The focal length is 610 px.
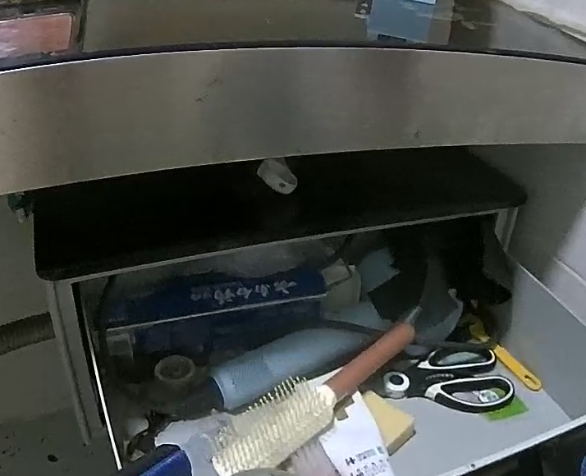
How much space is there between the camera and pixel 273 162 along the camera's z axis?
0.53 meters

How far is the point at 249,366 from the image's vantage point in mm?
505

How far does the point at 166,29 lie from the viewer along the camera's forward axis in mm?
352

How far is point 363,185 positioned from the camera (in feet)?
1.87

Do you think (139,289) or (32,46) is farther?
(139,289)

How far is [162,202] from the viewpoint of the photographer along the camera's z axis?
516 millimetres

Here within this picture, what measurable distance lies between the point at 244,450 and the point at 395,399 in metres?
0.14

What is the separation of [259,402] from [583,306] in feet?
1.07

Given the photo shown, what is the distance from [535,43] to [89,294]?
40.4 cm

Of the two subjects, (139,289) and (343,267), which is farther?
(343,267)

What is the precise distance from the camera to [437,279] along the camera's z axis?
542 mm

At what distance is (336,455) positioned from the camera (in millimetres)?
452

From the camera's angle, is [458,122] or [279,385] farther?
[279,385]

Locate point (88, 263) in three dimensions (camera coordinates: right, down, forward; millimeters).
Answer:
(-157, 16, 448)

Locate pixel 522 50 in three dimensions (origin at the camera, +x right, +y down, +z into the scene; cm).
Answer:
(16.3, -14.2, 41.4)

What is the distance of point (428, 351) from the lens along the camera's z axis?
0.55 meters

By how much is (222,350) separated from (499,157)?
0.36 meters
